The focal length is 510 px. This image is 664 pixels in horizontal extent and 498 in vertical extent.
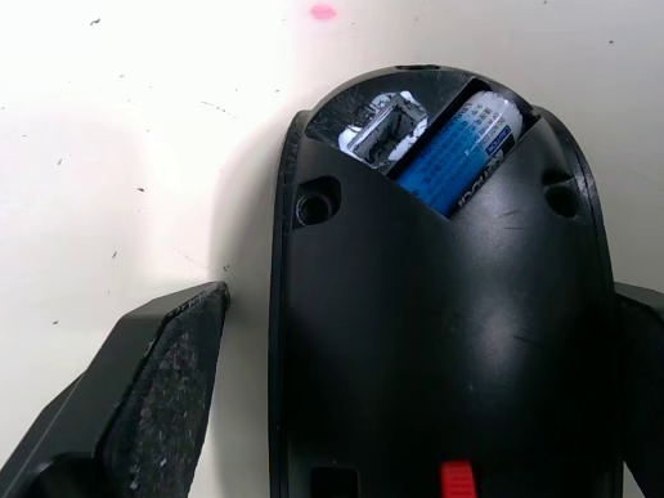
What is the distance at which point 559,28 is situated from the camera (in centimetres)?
12.1

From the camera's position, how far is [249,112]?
0.119 meters

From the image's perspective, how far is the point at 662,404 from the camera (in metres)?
0.071

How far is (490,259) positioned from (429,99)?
3.2cm

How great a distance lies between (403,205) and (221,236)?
4.3 cm

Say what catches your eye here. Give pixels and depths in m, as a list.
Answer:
- battery [458, 149]: 0.092 m

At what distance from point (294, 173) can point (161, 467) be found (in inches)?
2.01

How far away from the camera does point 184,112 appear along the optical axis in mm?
120

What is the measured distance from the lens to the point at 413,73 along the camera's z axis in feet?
0.311

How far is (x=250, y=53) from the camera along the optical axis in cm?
12.3

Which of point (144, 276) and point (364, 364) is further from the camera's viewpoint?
point (144, 276)

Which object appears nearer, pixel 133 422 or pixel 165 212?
pixel 133 422

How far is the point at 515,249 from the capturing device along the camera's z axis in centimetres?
8.5

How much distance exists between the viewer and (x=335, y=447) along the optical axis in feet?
0.260

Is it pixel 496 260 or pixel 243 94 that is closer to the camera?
pixel 496 260

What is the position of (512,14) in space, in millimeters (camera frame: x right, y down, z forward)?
(45, -58, 122)

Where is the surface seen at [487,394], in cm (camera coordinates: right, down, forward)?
(2.5, 2.3, 8.0)

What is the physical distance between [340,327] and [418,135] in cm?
3.8
